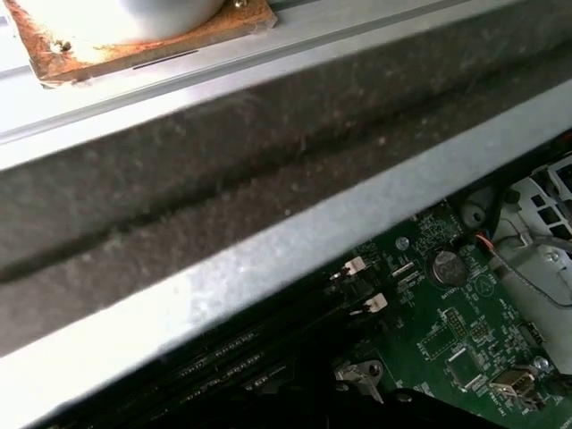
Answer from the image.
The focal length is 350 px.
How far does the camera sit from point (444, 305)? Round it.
~20 centimetres

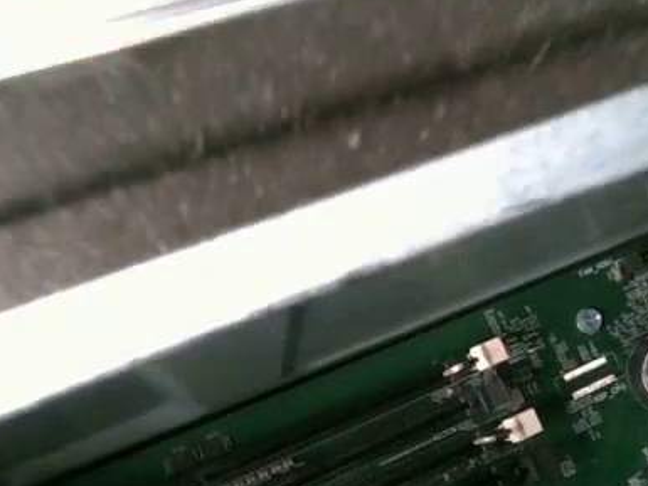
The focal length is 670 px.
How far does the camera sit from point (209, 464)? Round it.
~17 centimetres

